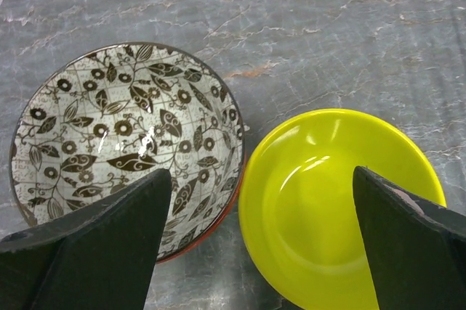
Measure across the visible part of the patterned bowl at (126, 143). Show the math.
Actual size ≈ 11.6 cm
Edges: (21, 114), (241, 175)
Apparent size = √((241 - 21)² + (175 - 114)²) = 228 px
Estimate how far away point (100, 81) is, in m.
0.184
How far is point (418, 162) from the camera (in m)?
0.181
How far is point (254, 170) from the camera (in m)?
0.177
